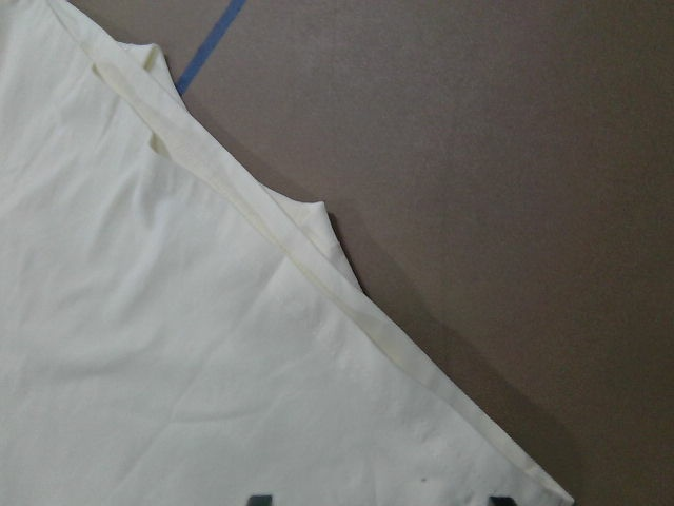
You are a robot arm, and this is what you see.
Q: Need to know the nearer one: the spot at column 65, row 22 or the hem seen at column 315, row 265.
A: The hem seen at column 315, row 265, it seems.
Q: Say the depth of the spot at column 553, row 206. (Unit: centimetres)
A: 20 centimetres, roughly.
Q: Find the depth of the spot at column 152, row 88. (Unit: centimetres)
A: Maybe 31 centimetres.
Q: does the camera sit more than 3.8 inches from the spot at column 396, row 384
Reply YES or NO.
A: YES
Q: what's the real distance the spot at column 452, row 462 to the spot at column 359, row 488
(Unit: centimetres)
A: About 4 centimetres apart.
